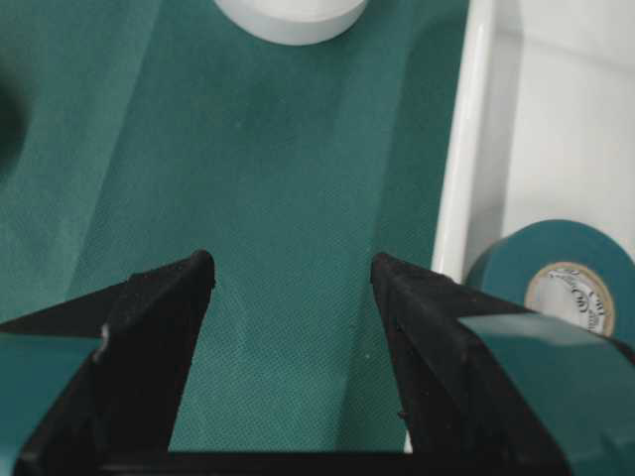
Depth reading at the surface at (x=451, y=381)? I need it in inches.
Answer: approximately 3.9 inches
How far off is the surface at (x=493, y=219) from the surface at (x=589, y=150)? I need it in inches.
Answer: approximately 2.4 inches
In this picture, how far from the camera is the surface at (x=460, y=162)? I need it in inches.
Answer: approximately 9.1 inches
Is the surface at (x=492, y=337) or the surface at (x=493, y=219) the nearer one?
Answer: the surface at (x=492, y=337)
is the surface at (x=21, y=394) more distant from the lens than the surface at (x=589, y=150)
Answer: no
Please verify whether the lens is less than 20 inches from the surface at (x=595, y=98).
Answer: yes
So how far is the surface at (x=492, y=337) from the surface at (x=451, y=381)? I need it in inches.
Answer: approximately 0.4 inches
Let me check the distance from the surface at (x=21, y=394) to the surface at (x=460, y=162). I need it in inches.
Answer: approximately 7.2 inches
